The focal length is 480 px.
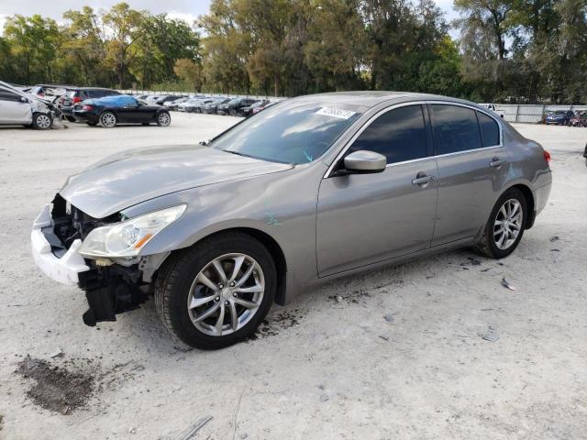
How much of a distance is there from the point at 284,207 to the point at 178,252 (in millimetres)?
763

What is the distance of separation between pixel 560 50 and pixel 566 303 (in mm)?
43770

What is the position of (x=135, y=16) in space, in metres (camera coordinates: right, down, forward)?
(-25.29, -32.47, 76.00)

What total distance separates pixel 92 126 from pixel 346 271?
19048mm

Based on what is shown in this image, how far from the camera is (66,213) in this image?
367 centimetres

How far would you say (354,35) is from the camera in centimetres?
5044

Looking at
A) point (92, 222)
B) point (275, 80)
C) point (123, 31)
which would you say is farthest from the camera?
point (123, 31)

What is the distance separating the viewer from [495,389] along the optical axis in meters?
2.82

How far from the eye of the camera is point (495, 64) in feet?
142

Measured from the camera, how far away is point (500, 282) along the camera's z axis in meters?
4.37

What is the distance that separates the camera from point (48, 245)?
124 inches

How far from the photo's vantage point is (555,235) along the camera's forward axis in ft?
19.1

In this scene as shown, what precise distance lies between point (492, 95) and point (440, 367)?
4992 centimetres

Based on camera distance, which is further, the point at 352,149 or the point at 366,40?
the point at 366,40

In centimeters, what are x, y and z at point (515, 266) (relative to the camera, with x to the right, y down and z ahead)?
(224, 47, 479)

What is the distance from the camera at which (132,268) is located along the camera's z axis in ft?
9.12

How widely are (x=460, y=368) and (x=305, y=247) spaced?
4.16ft

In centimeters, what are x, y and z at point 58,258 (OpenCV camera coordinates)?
(-149, 24, 300)

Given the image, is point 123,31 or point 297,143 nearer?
point 297,143

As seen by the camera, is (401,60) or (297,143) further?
(401,60)

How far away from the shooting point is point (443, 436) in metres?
2.42

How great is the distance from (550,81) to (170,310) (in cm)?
4879

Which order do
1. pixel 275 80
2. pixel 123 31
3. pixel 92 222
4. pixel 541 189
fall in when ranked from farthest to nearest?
pixel 123 31 > pixel 275 80 > pixel 541 189 > pixel 92 222
